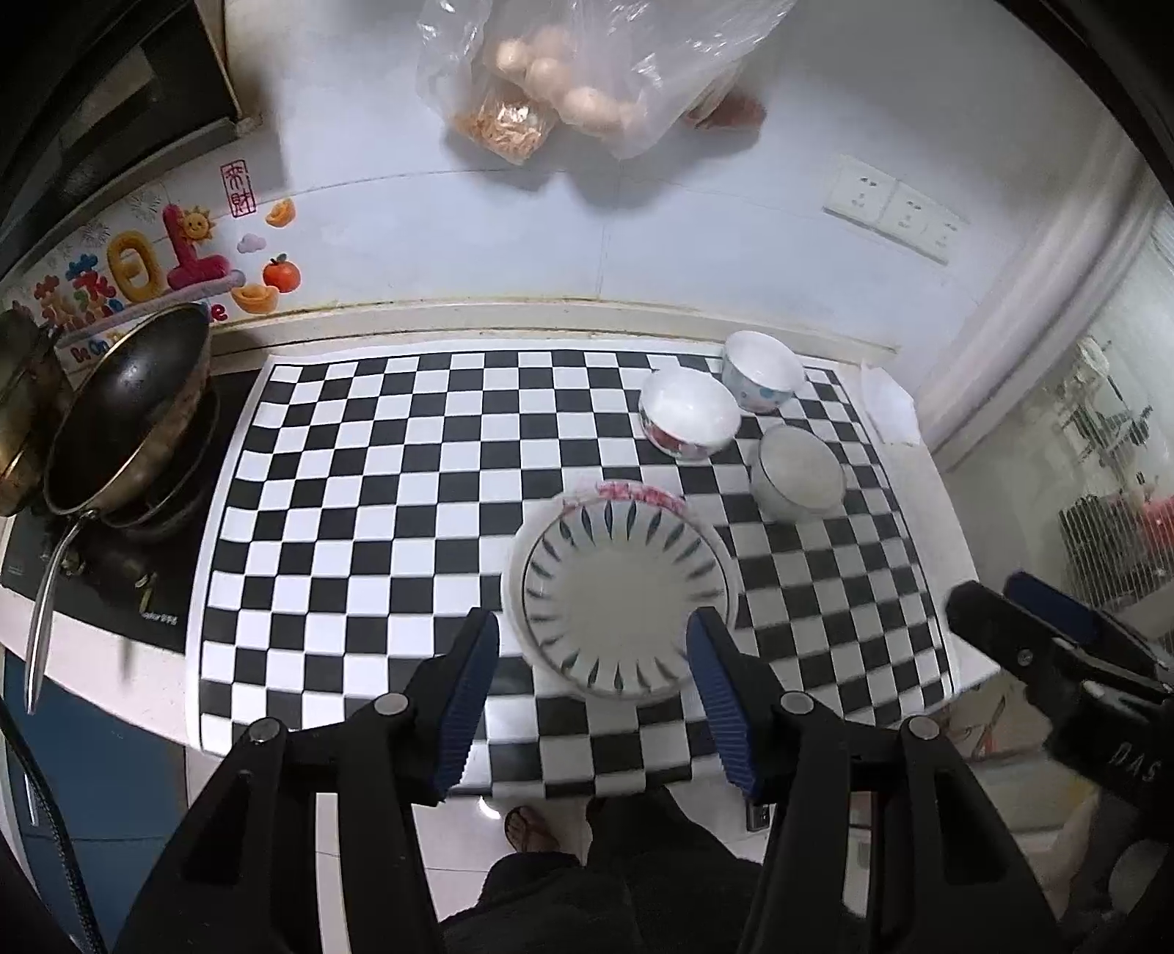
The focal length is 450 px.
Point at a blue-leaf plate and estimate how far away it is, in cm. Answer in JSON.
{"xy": [624, 595], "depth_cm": 40.2}
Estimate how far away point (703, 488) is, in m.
0.50
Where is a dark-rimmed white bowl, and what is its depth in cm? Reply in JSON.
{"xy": [799, 472], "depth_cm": 46.0}
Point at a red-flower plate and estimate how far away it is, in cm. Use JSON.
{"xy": [638, 494], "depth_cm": 43.0}
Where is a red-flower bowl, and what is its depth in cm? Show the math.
Pixel: (688, 422)
Endpoints: (638, 403), (738, 428)
Size in the image = √((738 − 638)² + (428 − 403)²) = 103 px
True size ≈ 11.3 cm
Depth = focal length × true size / size in the image = 450 × 11.3 / 103 = 49.4 cm
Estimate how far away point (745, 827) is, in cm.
93.7
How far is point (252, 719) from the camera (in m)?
0.30
